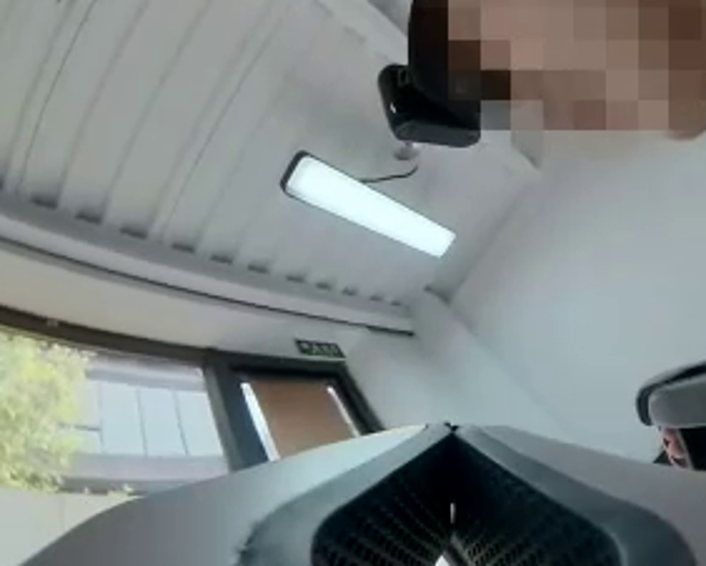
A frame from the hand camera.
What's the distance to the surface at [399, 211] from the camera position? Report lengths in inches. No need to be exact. 80 inches
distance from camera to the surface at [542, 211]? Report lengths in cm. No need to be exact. 270 centimeters
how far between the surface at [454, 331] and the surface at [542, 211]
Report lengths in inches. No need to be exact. 47 inches
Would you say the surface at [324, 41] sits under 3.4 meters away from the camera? yes
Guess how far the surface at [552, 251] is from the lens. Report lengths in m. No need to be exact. 2.55 meters
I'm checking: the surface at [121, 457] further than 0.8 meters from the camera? yes
